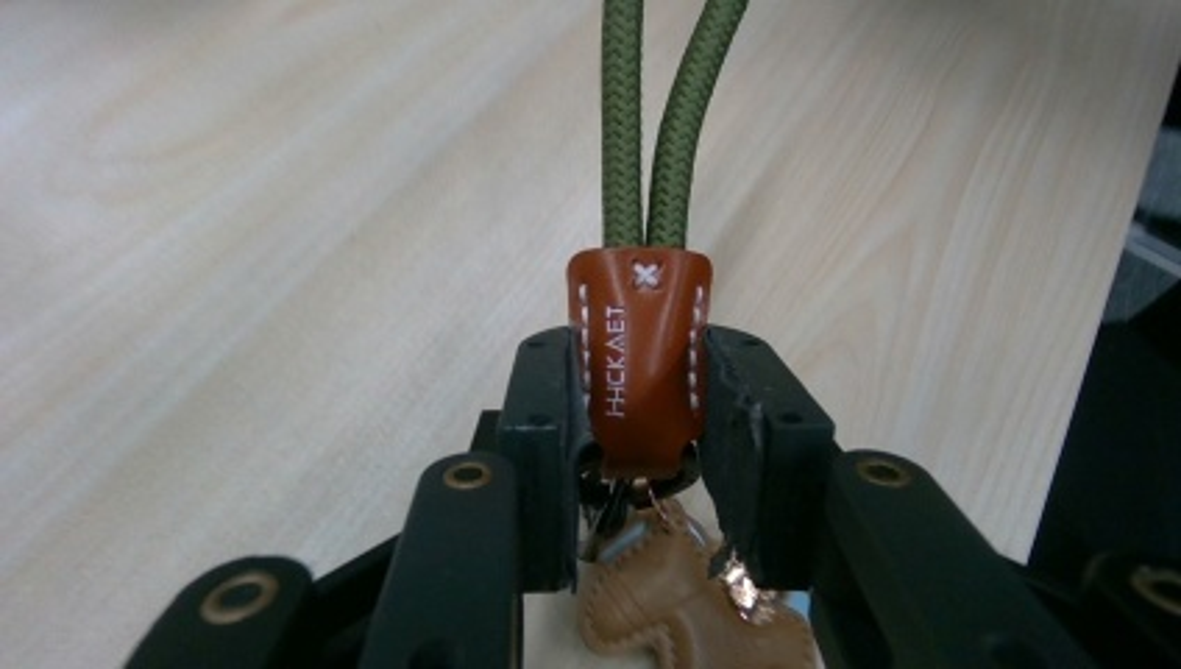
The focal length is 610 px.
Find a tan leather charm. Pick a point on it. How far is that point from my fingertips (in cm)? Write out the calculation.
Where the fingertips would meet: pixel (641, 374), depth: about 11.4 cm
Tan leather charm: pixel (636, 285), depth: about 9.7 cm
Ahead = object depth - fingertip depth = 9.7 - 11.4 = -1.7 cm
Right of the fingertips: about -0.2 cm
Down from the fingertips: about -1.5 cm
Distance = sqrt(ahead^2 + right^2 + down^2) = sqrt((-1.7)^2 + (-0.2)^2 + (-1.5)^2) = 2.3 cm
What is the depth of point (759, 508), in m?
0.077
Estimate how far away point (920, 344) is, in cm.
16.6
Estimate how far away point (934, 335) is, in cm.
16.7
